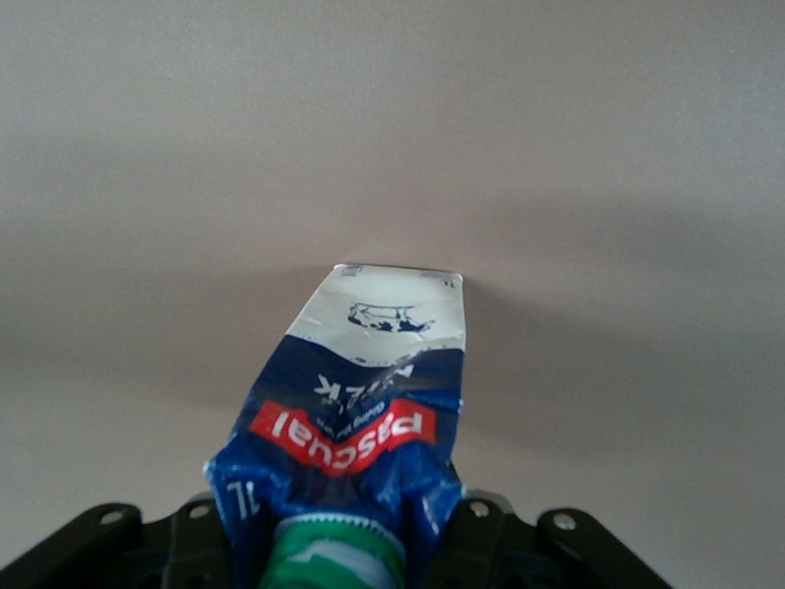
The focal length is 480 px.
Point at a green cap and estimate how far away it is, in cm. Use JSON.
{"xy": [323, 551], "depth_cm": 9.7}
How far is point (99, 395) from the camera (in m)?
0.330
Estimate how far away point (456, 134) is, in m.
0.250
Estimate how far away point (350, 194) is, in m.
0.266
